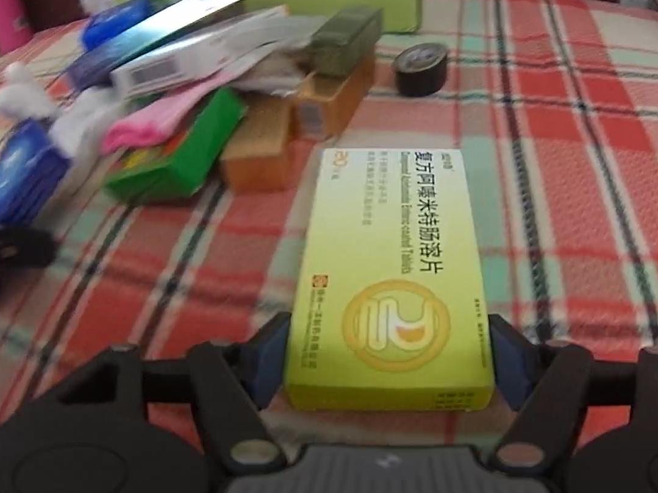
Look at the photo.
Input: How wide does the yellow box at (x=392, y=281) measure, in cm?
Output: 6.0 centimeters.
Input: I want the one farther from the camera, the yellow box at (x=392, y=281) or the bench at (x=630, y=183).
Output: The bench.
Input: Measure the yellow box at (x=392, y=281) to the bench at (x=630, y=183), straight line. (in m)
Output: 0.158 meters.
